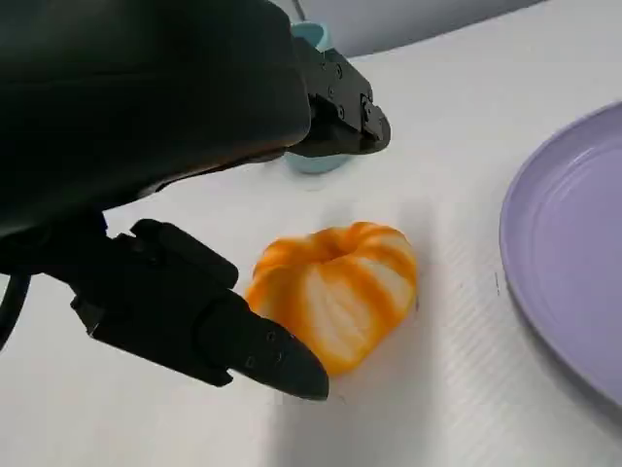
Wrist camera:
depth at the spot at pixel (60, 377): 30.8 centimeters
measured depth of the spot at pixel (349, 449): 19.1 centimeters
farthest of the bread at (335, 293) and the spot at pixel (412, 60): the spot at pixel (412, 60)
the spot at pixel (515, 448) vs the spot at pixel (461, 141) closest: the spot at pixel (515, 448)
the spot at pixel (462, 82) z distance from camera: 32.3 centimeters
the spot at pixel (474, 370) camera depth: 19.0 centimeters
